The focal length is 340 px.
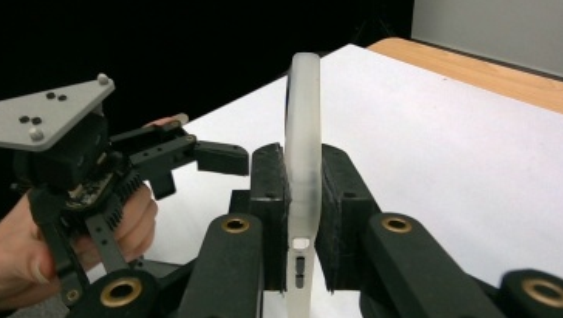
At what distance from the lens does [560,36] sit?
1.22 m

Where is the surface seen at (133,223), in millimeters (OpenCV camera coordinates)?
(-102, 44, 228)

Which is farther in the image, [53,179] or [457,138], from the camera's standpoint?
[457,138]

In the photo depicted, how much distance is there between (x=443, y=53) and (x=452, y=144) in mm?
258

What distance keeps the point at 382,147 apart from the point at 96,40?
849 millimetres

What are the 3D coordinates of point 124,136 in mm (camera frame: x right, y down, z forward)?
(-114, -16, 238)

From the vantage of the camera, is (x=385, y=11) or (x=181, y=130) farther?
(x=385, y=11)

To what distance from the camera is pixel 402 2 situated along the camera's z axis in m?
1.40

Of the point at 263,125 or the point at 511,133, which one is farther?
the point at 263,125

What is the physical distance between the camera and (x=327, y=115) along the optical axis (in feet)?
1.49

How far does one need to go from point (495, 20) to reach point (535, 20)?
5.60 inches

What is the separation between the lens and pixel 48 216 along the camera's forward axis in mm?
183

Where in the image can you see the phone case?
(302,144)

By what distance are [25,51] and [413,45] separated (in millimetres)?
902

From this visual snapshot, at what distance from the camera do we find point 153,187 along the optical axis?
24.9 centimetres

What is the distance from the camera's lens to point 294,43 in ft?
4.24

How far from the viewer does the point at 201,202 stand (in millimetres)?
374

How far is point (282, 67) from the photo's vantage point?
1.31m
